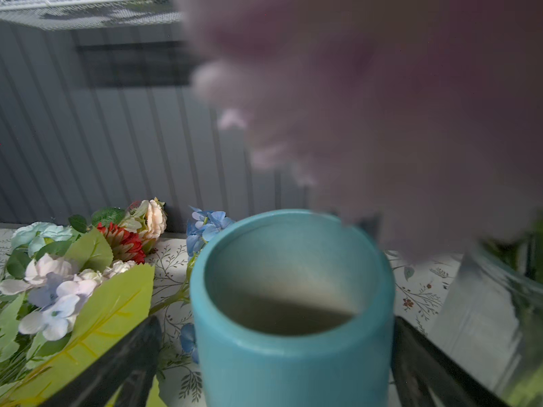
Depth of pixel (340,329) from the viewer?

~0.062 m

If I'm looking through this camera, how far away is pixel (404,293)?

~0.334 m

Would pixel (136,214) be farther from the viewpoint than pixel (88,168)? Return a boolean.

false

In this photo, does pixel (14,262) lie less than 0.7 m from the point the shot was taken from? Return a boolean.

true

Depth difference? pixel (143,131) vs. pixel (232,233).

~0.337 m

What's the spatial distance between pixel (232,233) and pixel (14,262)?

~0.435 m

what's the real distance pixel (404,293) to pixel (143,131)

~0.519 m

